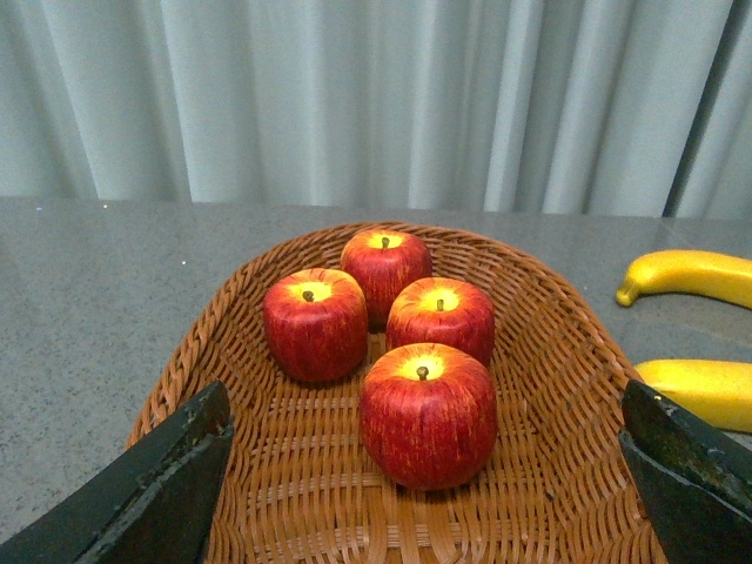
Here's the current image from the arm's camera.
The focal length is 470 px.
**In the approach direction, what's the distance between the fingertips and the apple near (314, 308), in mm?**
160 millimetres

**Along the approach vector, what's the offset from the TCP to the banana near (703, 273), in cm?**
30.2 centimetres

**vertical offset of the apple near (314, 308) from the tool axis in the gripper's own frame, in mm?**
down 81 millimetres

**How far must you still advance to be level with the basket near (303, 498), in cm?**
7.6 centimetres

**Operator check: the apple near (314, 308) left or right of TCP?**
left

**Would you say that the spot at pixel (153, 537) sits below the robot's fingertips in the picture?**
yes

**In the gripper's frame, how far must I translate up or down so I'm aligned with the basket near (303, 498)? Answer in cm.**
down 14.3 centimetres

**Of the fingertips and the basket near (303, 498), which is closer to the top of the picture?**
the fingertips

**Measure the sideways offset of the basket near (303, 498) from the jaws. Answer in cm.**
left 4.5 centimetres

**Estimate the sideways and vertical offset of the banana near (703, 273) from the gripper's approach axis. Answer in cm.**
right 29.6 centimetres, down 13.3 centimetres

